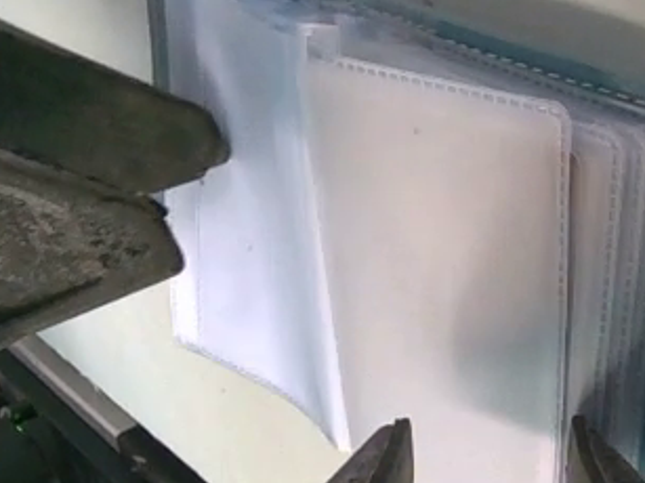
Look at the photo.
Could you tell me how far apart the spot at <620, 259> and the spot at <74, 5> really are? In metres, please. Use a full sentence. The direct distance between the spot at <620, 259> and the spot at <74, 5> works out to 0.19 m.
Is the spot at <400, 471> more in the foreground than the spot at <248, 242>? Answer yes or no. yes
what is distance between the spot at <272, 22> and the spot at <169, 110>
In metres, please. Use a full sentence. The spot at <272, 22> and the spot at <169, 110> sit about 0.04 m from each other.
